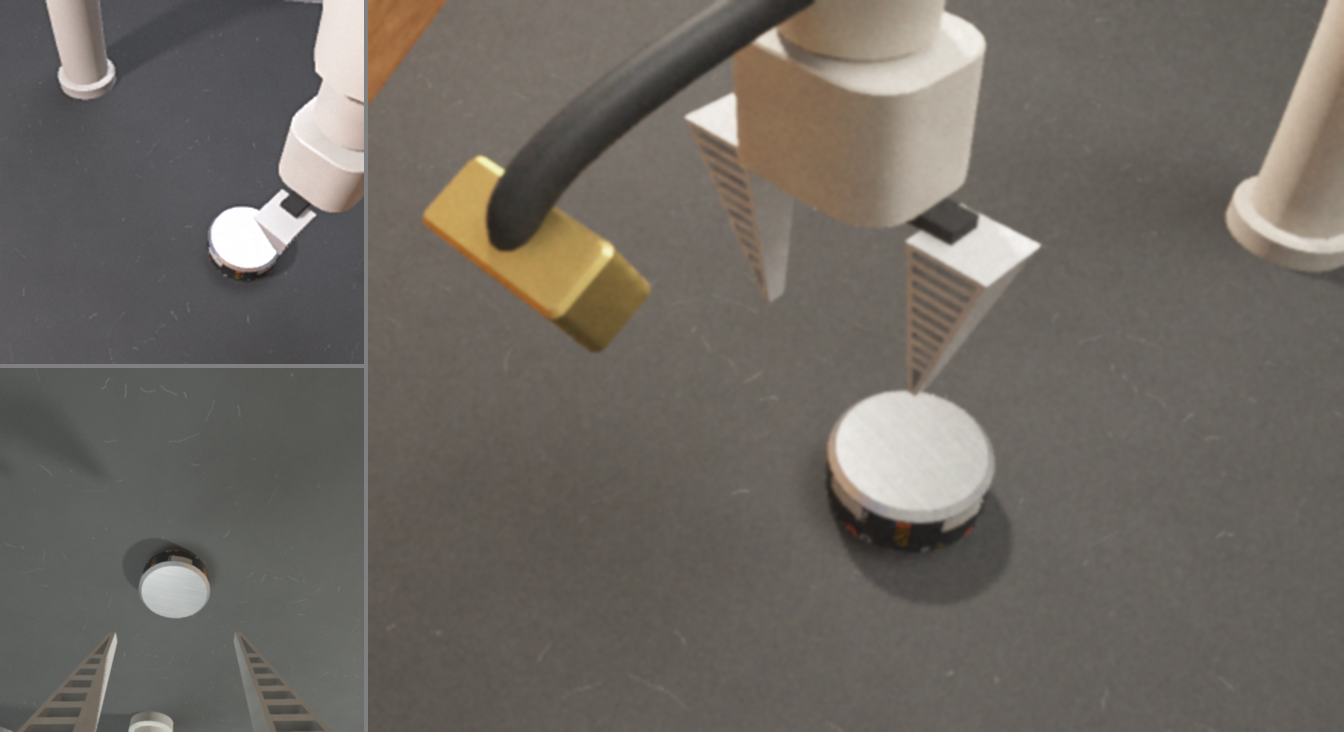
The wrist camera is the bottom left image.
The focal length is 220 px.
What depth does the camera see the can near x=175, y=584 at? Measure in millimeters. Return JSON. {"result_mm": 256}
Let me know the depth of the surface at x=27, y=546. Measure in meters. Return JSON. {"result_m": 0.277}
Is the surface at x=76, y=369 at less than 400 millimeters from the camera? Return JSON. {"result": true}
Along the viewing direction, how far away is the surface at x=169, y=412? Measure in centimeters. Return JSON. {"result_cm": 20.6}
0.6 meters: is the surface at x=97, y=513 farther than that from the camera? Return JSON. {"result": false}
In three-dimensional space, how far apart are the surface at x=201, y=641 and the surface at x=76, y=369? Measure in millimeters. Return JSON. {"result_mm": 360}
